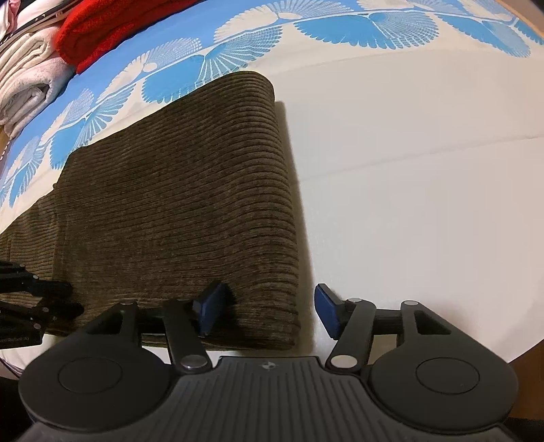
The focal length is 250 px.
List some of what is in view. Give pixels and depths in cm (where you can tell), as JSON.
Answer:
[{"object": "bed sheet", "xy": [425, 176], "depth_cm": 19.6}, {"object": "red blanket", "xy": [102, 37]}]

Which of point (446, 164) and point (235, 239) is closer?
point (235, 239)

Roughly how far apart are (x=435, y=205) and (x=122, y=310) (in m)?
0.229

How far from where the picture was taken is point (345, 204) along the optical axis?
0.675 ft

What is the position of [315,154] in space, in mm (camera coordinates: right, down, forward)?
(43, -69, 231)

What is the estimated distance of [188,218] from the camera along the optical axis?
0.586 feet

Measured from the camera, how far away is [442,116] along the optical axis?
0.693 feet

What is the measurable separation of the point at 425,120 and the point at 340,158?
0.363ft

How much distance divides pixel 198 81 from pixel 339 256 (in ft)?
1.071

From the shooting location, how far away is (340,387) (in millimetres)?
48

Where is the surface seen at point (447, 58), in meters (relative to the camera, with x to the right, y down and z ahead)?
(0.258, -0.246, 0.238)

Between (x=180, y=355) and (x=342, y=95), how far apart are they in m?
0.285

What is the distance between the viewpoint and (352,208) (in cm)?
20.3

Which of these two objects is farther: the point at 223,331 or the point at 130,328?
the point at 223,331

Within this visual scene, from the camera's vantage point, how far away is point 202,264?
16.4cm

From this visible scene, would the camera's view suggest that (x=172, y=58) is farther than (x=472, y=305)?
Yes

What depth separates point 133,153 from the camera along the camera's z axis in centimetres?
24.3

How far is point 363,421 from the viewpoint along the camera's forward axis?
37 millimetres
